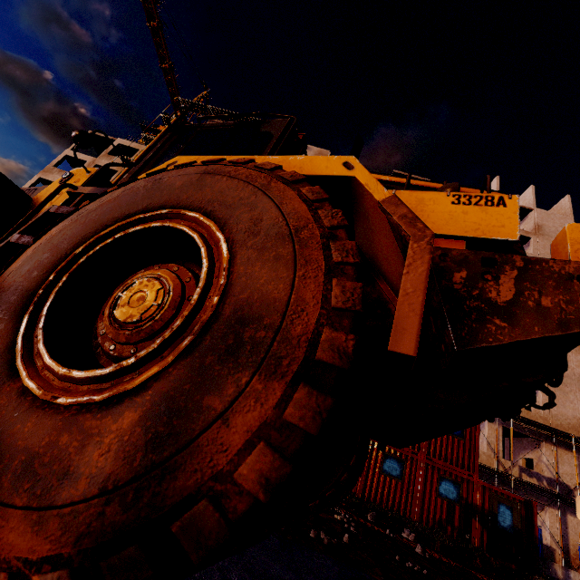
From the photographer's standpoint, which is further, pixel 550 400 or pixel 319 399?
pixel 550 400

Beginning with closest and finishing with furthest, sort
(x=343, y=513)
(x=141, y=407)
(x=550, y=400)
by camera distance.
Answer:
(x=141, y=407)
(x=550, y=400)
(x=343, y=513)

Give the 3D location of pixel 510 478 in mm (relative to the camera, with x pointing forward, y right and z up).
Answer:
(18266, 13899, -11844)

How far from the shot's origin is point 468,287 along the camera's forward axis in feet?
4.66

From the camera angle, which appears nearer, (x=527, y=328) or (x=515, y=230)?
(x=527, y=328)

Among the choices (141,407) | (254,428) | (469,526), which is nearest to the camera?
(254,428)

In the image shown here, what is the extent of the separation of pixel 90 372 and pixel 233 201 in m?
0.87

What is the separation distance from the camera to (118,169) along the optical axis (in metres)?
32.0

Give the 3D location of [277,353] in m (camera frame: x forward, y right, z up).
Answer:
(0.86, -0.04, -0.19)

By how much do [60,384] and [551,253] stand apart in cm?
263

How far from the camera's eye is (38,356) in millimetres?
1117

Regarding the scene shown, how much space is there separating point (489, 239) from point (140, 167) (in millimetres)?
3959

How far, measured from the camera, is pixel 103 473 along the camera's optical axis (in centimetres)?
78

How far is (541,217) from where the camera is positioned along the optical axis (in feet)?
104

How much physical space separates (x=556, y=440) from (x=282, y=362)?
29.9 meters

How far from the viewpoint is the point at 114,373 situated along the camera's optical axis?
0.97m

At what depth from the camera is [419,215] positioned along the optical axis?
2051 mm

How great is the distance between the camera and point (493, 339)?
1262 mm

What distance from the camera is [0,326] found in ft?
4.00

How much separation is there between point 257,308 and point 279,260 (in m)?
0.21

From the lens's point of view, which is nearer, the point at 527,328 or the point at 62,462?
the point at 62,462

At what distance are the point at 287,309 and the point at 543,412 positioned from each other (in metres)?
29.8

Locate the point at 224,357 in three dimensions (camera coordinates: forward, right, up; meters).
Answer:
(0.89, -0.20, -0.21)
